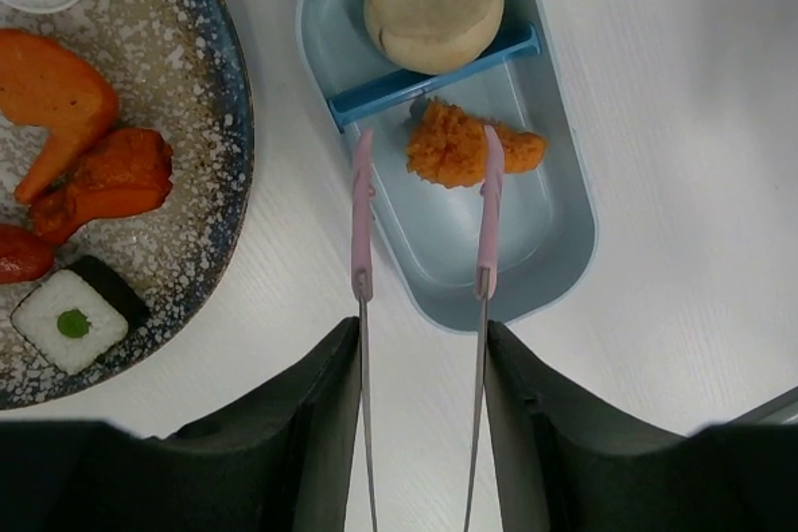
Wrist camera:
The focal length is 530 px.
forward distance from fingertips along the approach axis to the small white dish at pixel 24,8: 0.112 meters
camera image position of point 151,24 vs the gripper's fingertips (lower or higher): higher
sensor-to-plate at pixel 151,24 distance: 0.220 meters
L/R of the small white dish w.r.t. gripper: left
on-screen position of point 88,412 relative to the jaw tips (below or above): below
